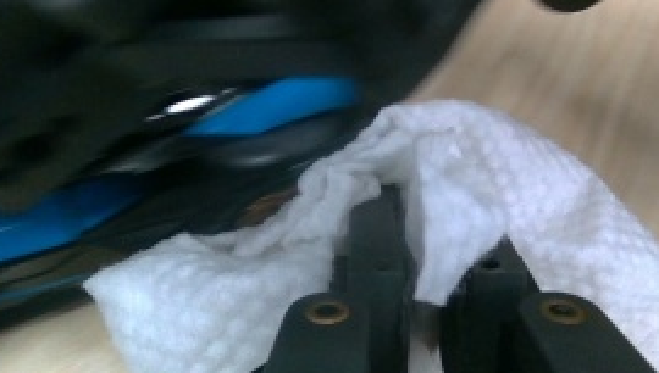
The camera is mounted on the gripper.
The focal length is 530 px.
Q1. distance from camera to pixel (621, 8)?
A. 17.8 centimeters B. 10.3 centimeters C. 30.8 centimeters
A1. A

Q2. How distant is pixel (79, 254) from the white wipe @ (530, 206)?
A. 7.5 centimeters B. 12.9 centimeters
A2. A

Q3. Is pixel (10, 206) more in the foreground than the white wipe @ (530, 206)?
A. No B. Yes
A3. B

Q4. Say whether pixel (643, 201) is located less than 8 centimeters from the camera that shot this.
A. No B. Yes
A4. A

